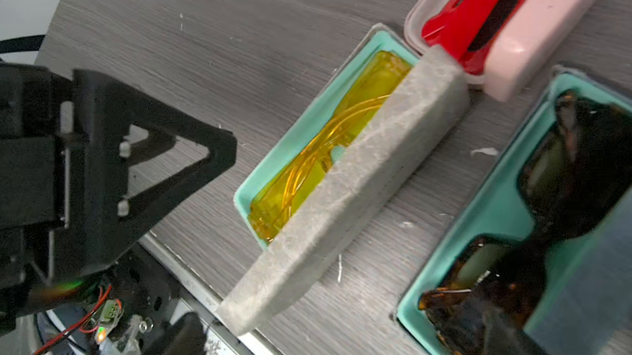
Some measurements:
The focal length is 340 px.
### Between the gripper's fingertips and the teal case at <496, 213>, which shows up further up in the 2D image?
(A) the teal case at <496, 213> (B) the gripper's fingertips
A

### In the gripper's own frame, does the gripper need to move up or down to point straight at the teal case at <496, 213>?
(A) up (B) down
B

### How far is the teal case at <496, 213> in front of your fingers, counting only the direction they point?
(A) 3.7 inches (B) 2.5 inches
A

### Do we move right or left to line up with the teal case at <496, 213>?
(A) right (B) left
A

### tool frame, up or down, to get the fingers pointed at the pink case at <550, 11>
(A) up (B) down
A

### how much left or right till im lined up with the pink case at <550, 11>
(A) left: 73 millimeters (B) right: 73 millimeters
B

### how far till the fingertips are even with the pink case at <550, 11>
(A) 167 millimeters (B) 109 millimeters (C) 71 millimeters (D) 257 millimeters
C

